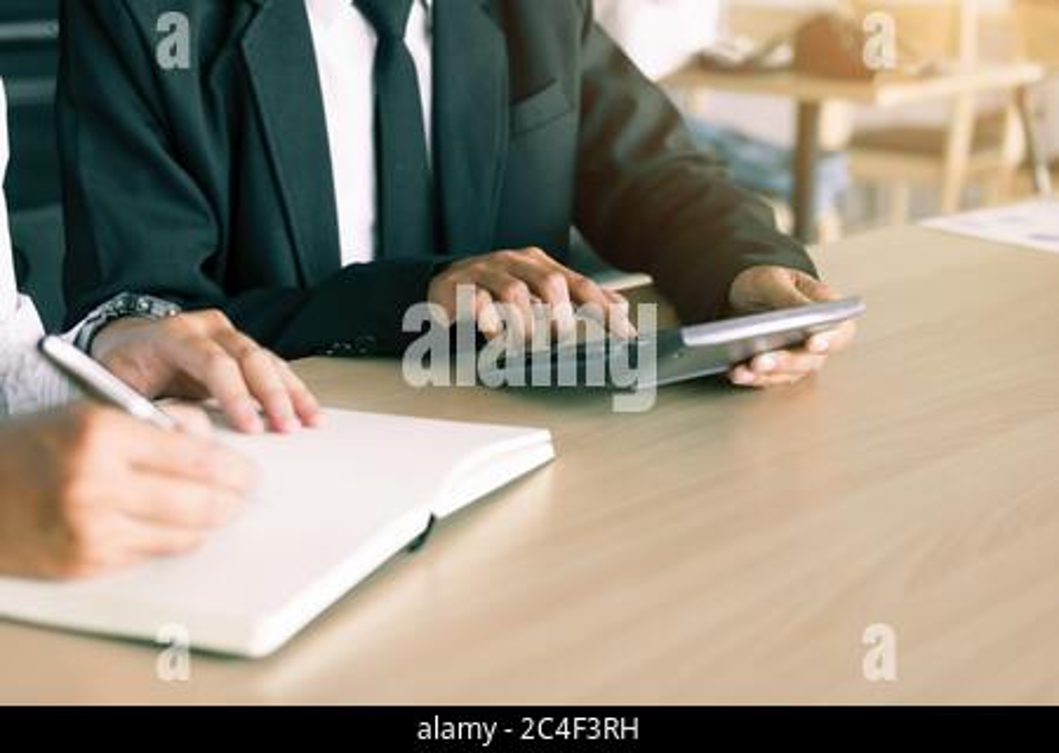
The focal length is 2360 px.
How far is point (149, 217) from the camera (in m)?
1.874
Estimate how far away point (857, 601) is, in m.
1.410
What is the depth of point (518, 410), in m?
1.697
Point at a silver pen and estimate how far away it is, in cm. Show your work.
Position in the image: (102, 382)
Edge pixels: (41, 342), (175, 429)
Size in the image = √((175 − 41)² + (429 − 342)²) = 160 px
Actual size ≈ 9.6 cm
Depth = focal length × actual size / size in the image = 2360 × 9.6 / 160 = 141.6 cm
